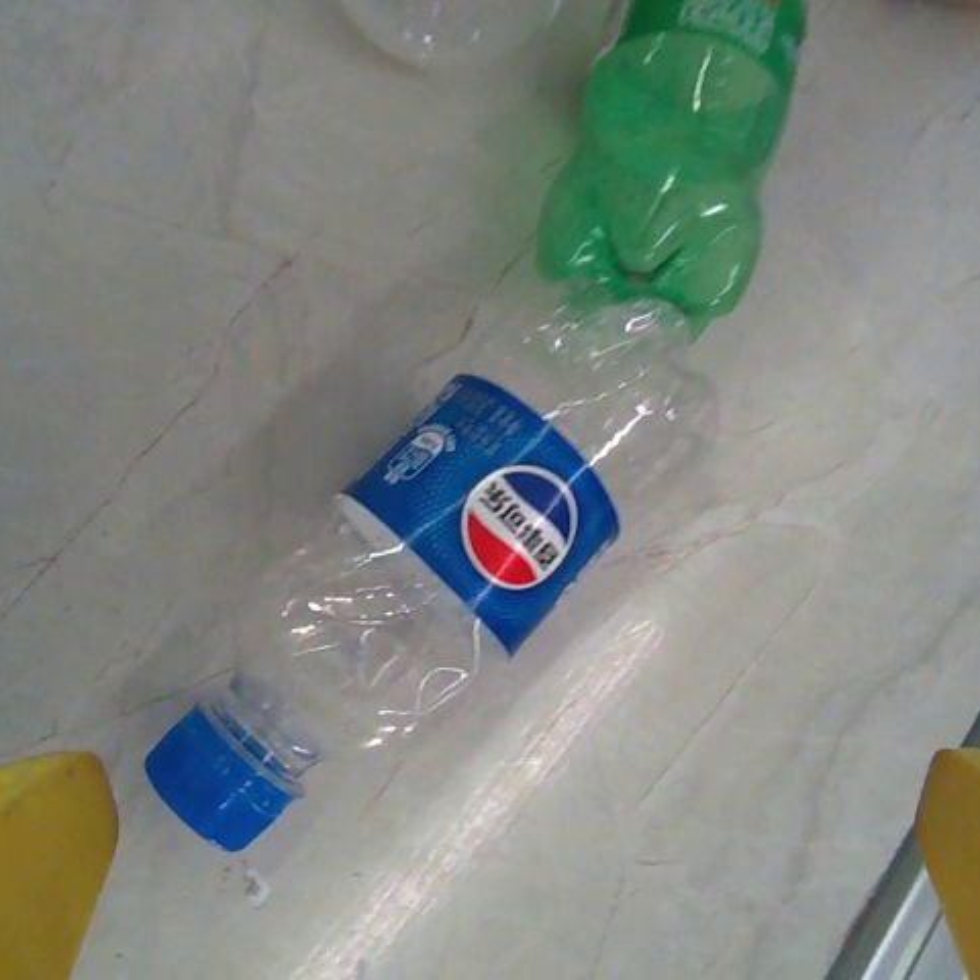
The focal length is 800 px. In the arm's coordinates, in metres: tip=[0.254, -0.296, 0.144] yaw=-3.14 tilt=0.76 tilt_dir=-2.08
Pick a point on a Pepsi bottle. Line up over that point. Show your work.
Pepsi bottle: at (478, 542)
Spot straight below the gripper: (344, 731)
Gap right in the picture ≈ 0.023 m
Gap up in the picture ≈ 0.039 m
Picture right, in the arm's axes = (cos(yaw), sin(yaw)) = (cos(-3.14), sin(-3.14)) = (-1.000, -0.002)
Picture up, in the arm's axes = (-sin(yaw), cos(yaw)) = (0.002, -1.000)
Move = gap right * picture right + gap up * picture up = 0.023 * (-1.000, -0.002) + 0.039 * (0.002, -1.000) = (-0.023, -0.039) m
Target = tip + move = (0.254, -0.296) + (-0.023, -0.039) = (0.231, -0.335) m
Distance to move = sqrt((-0.023)^2 + (-0.039)^2) = 0.045 m
Lined up before moving (within 0.02 m)? 0.045 >= 0.02, so no
